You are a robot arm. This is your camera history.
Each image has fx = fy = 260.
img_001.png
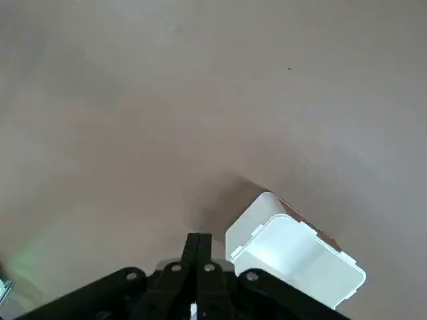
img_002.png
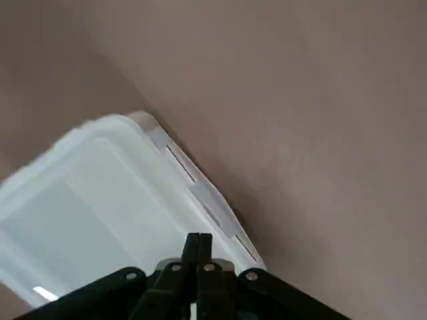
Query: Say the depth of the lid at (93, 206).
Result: 30.6 centimetres
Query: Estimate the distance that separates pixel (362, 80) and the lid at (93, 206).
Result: 34.5 centimetres
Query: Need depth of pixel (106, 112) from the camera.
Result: 28.5 centimetres
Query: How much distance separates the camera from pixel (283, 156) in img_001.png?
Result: 47.9 centimetres
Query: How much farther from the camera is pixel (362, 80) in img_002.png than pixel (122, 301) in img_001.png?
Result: 19.6 centimetres
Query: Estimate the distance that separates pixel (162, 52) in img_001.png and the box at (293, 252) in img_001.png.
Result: 46.1 centimetres
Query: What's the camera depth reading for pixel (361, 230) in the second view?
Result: 35.6 centimetres
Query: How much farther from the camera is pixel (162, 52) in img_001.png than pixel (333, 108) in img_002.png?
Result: 11.5 centimetres
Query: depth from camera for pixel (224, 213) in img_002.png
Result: 22.0 centimetres
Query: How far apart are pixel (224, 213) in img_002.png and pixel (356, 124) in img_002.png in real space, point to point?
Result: 20.6 centimetres
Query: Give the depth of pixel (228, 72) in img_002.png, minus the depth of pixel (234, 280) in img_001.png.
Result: 17.4 centimetres
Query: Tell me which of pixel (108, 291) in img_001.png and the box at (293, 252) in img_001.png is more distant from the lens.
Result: The box at (293, 252) in img_001.png
